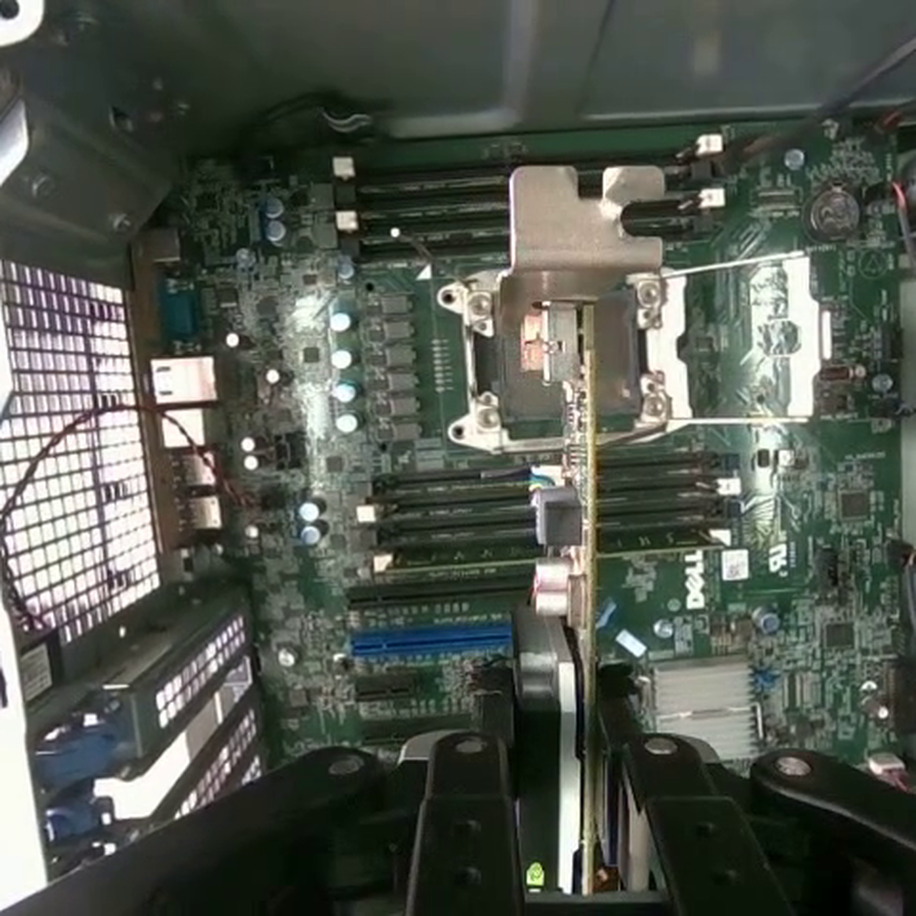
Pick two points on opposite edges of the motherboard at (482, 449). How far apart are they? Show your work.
Actual size: about 30.0 cm
Edges: (183, 455), (899, 441)
Size in the image = sqrt((899 - 183)^2 + (455 - 441)^2) = 716 px
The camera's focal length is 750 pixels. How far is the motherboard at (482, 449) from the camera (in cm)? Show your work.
Depth = focal length * actual size / size in the image = 750 * 30.0 / 716 = 31.4 cm
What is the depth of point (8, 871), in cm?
17.8
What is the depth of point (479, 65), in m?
0.246
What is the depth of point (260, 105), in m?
0.263
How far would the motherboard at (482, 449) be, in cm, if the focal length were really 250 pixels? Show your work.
Depth = focal length * actual size / size in the image = 250 * 30.0 / 716 = 10.5 cm
